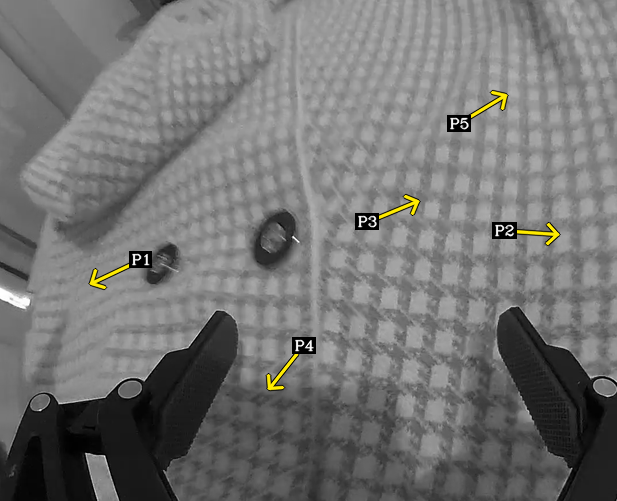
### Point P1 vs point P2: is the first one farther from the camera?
Yes

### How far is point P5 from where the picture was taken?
126 mm

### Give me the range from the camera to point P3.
133 mm

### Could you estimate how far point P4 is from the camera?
125 mm

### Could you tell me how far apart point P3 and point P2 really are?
57 mm

